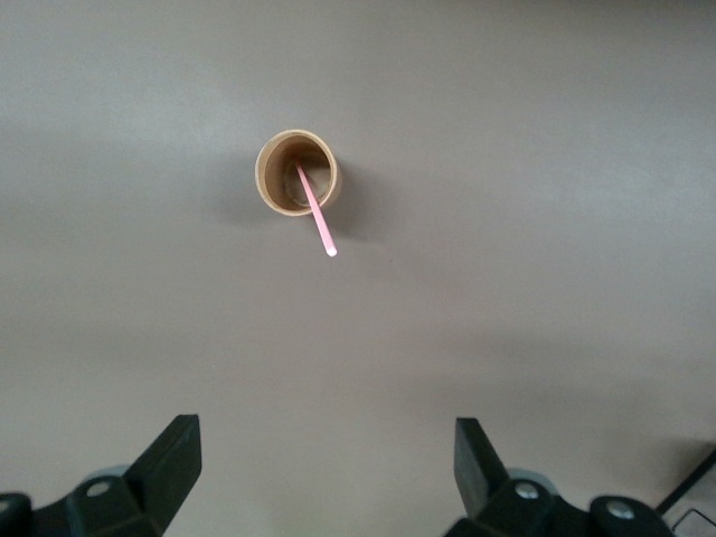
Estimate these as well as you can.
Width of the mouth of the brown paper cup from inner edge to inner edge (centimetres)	7.3 centimetres
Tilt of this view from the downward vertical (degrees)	8 deg
